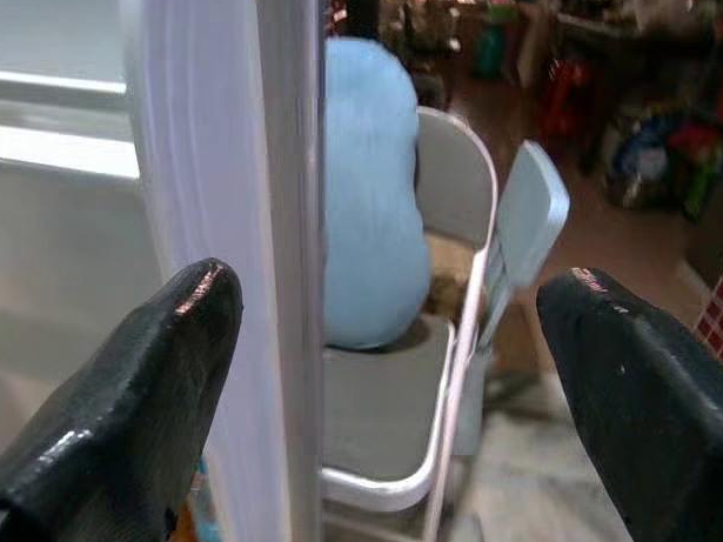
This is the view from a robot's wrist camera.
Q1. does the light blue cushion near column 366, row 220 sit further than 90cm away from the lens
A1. Nope

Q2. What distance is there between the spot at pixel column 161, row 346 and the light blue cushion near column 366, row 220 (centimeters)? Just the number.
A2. 60

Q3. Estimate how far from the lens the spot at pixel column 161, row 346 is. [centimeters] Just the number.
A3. 7

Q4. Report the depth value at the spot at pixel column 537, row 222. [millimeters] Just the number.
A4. 746

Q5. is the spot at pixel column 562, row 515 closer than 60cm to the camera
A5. Nope

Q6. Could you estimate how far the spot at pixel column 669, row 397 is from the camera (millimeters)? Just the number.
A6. 64

